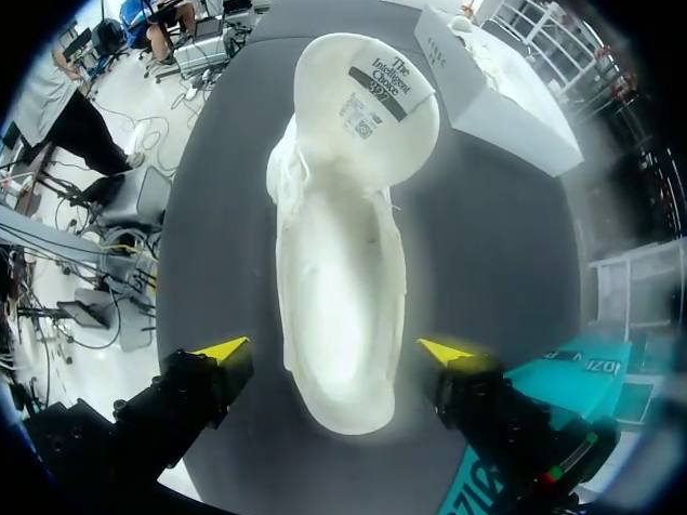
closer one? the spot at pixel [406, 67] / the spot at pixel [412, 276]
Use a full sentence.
Looking at the spot at pixel [406, 67] and the spot at pixel [412, 276], what sits nearer the lens is the spot at pixel [406, 67].
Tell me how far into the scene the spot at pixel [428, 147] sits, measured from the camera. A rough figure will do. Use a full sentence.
The camera is separated from the spot at pixel [428, 147] by 0.09 meters.
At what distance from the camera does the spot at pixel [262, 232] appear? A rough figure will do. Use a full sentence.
The spot at pixel [262, 232] has a depth from the camera of 0.21 meters.
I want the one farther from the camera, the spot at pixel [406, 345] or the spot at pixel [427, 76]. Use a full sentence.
Given the spot at pixel [406, 345] and the spot at pixel [427, 76], the farther one from the lens is the spot at pixel [427, 76].
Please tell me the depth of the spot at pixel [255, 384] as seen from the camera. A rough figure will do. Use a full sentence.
The distance between the lens and the spot at pixel [255, 384] is 0.19 meters.
